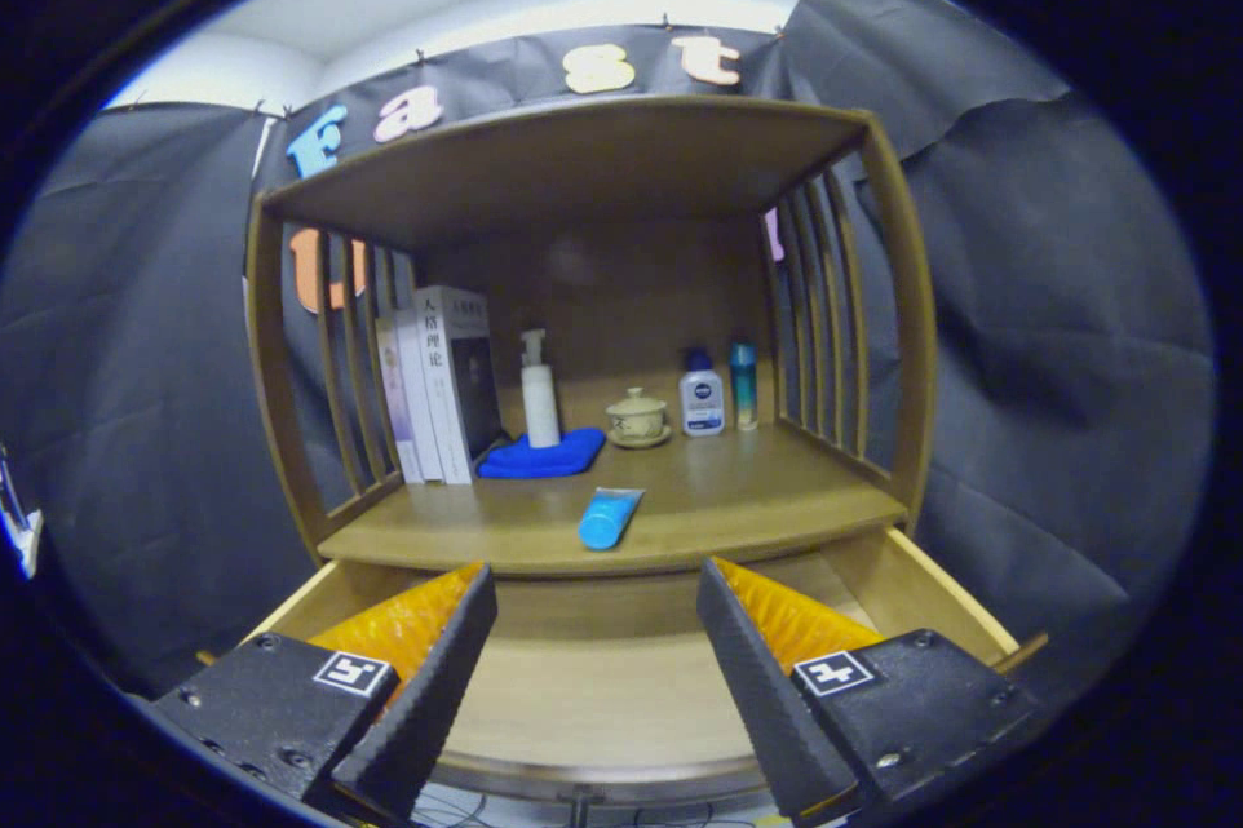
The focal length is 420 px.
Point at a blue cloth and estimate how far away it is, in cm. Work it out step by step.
Location: (521, 461)
Edges: (480, 466), (601, 447)
Size in pixels = √((601 - 480)² + (466 - 447)²) = 122 px
True size ≈ 15.3 cm
Depth = focal length × true size / size in pixels = 420 × 15.3 / 122 = 52.7 cm
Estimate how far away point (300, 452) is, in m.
0.307
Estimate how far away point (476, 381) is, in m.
0.530
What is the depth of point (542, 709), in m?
0.242
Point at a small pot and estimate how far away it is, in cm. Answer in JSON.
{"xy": [636, 414], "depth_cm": 53.7}
